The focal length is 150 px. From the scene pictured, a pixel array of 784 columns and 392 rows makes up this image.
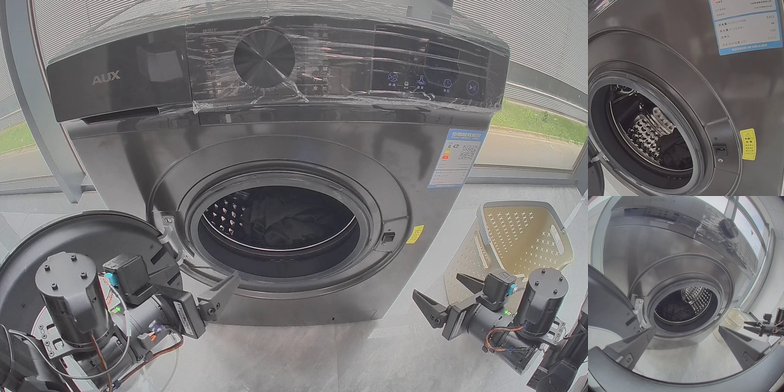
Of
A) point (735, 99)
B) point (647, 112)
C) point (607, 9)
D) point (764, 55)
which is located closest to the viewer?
point (764, 55)

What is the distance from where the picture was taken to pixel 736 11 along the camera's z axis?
135 millimetres

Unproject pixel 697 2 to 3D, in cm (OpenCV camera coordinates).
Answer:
(0.8, -10.2, 14.8)

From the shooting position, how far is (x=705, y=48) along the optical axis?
6.45 inches

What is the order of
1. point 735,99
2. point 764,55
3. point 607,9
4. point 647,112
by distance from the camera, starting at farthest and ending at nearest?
point 647,112 > point 607,9 > point 735,99 > point 764,55

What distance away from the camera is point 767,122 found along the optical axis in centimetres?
16.0

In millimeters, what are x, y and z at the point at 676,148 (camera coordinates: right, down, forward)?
(-28, 141, 408)

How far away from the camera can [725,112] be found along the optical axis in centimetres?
18.2

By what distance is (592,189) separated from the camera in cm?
37.4

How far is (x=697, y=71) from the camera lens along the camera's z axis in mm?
179

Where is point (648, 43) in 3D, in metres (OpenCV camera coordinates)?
(-0.050, -0.071, 0.194)

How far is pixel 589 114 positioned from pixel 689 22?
32.2 centimetres

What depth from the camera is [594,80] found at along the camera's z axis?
284 mm

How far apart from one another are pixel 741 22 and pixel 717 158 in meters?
0.195

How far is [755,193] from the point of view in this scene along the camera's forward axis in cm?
21.0

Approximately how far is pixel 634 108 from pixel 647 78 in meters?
0.451

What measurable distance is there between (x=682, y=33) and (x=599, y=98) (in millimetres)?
258

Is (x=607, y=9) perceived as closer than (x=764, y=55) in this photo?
No

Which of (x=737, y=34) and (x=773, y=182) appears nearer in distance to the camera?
(x=737, y=34)

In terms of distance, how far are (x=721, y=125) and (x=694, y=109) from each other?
0.043 m

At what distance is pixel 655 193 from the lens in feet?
1.253

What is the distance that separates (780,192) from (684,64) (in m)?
0.258
